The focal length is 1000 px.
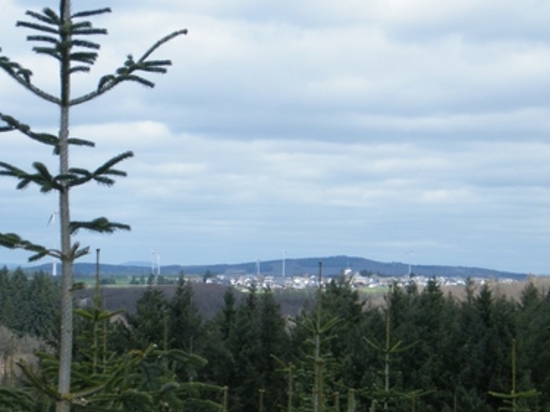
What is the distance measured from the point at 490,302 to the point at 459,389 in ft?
34.2

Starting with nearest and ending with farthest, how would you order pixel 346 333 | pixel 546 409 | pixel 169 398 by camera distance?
1. pixel 169 398
2. pixel 546 409
3. pixel 346 333

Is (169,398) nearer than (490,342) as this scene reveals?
Yes

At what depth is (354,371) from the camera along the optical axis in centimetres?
5188

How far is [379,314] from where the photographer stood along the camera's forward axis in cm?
5788

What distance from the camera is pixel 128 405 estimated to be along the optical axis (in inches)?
316

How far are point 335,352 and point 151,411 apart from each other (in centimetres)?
4412

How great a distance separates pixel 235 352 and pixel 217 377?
1.91 m

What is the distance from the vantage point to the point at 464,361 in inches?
2029

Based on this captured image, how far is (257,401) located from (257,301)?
11187 mm

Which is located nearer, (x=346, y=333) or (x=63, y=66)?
(x=63, y=66)

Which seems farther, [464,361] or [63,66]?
[464,361]

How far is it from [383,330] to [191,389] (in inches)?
1754

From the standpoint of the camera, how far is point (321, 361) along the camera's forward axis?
8.97 metres

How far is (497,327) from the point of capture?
5297cm

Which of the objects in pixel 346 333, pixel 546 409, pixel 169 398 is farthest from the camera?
pixel 346 333

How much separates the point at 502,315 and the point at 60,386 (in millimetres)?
48585

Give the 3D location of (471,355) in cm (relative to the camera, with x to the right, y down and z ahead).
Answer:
(1014, 772, 5100)

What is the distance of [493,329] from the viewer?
173 ft

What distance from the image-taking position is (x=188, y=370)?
9090 mm

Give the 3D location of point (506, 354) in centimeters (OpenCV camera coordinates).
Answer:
(1201, 767, 5114)

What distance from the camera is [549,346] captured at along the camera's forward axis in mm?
52468

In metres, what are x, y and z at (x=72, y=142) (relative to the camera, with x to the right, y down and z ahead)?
(-1.77, -0.55, 8.91)
